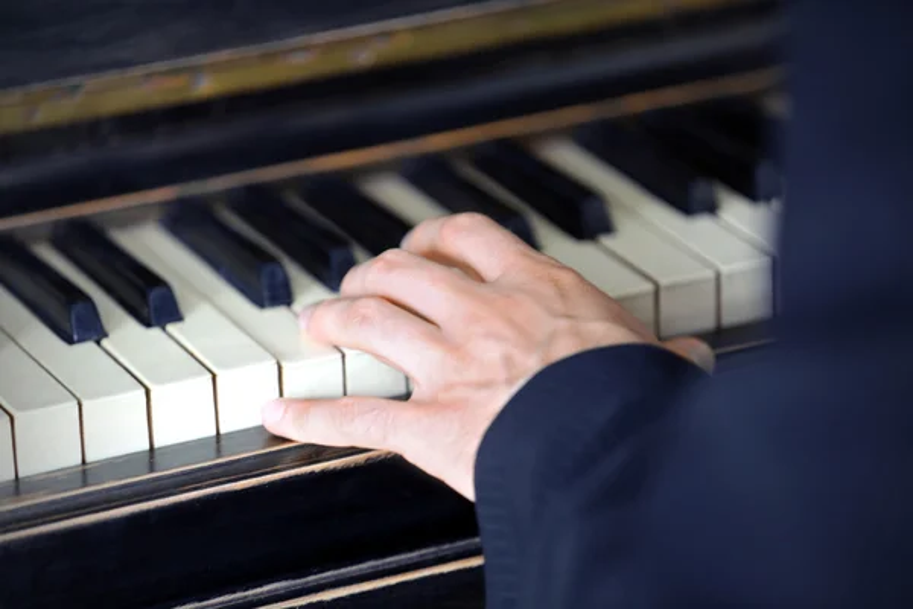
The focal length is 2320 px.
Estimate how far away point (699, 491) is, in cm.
62.2
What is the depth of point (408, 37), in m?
0.878
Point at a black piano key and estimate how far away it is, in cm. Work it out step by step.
Location: (648, 165)
Endpoints: (583, 127), (715, 206)
Apparent size = √((715 − 583)² + (206 − 127)²) = 154 px
Physical size ≈ 6.0 cm
Distance from the camera = focal length × physical size / apparent size = 2320 × 6.0 / 154 = 90.4 cm
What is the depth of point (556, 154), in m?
0.925
